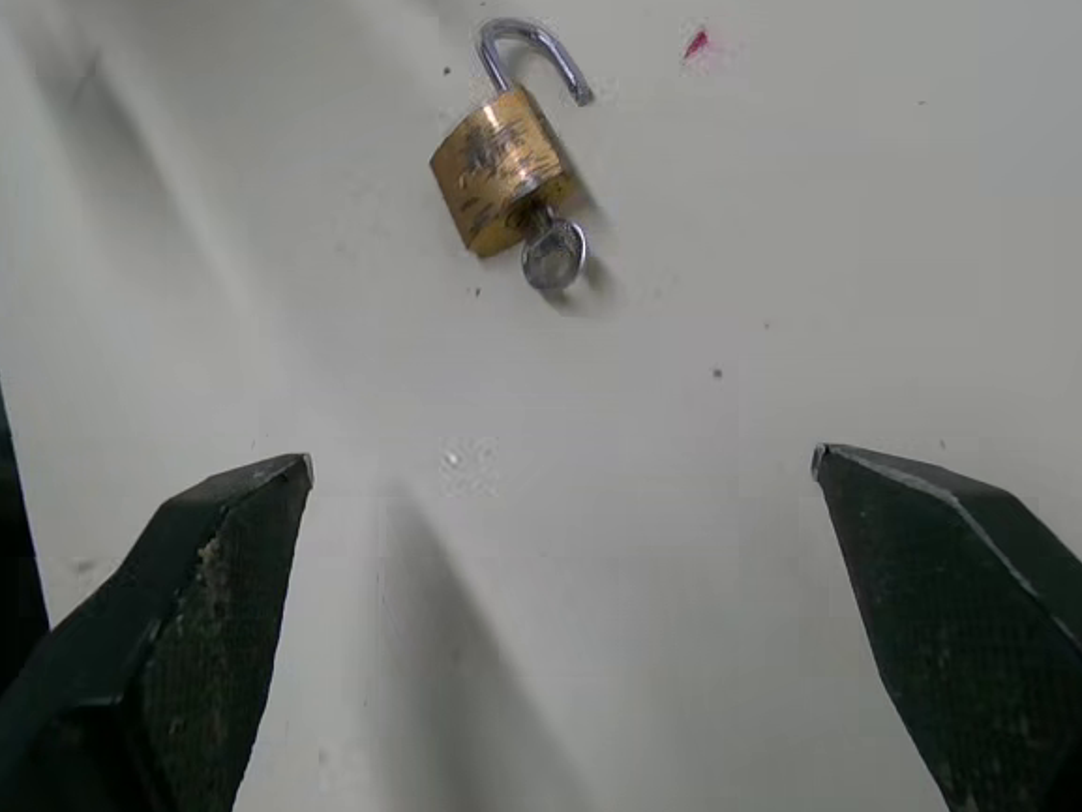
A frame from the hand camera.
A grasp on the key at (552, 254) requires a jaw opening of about 0.012 m.
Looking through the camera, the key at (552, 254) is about 0.136 m away.
